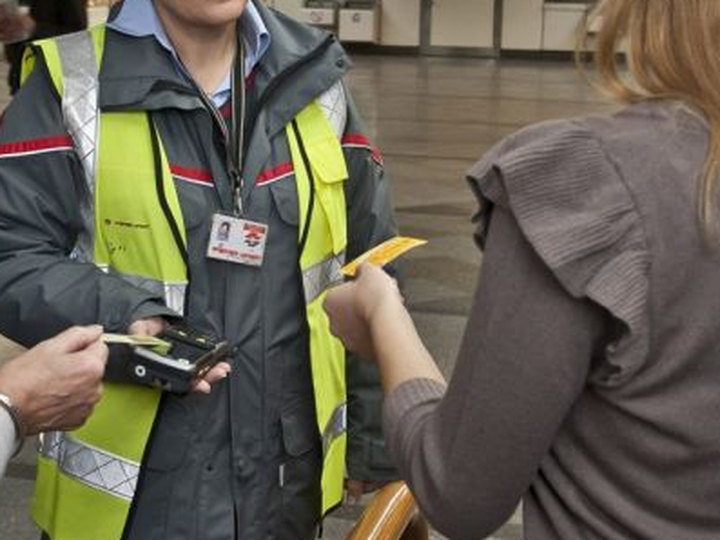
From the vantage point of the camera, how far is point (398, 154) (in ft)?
32.2

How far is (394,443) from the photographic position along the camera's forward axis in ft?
4.08

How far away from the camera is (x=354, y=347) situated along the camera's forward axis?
4.72 feet

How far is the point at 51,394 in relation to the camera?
141 cm

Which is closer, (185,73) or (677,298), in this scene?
(677,298)

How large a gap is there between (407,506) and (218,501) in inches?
13.1

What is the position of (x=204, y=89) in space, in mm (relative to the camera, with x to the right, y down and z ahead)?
(-255, -294, 2033)

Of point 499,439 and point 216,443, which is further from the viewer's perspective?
point 216,443

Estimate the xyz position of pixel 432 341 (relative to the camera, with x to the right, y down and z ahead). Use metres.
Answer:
(0.30, 0.29, 5.28)

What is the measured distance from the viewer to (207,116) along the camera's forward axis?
6.41 ft

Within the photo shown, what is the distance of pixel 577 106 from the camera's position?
1322 cm

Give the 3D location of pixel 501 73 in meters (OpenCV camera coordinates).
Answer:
(1.89, -2.64, 16.85)

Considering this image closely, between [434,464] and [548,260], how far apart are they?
0.25m

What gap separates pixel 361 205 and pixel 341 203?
0.13 metres

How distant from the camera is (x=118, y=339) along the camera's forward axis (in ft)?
5.48

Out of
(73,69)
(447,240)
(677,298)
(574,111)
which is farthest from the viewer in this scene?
(574,111)

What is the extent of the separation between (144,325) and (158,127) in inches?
12.7

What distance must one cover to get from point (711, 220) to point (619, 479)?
0.26 m

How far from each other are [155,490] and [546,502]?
88cm

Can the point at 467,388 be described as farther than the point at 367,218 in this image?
No

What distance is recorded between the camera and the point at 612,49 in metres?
1.12

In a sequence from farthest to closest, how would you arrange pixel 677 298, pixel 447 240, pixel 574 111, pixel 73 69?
1. pixel 574 111
2. pixel 447 240
3. pixel 73 69
4. pixel 677 298

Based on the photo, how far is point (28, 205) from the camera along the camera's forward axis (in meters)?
1.94
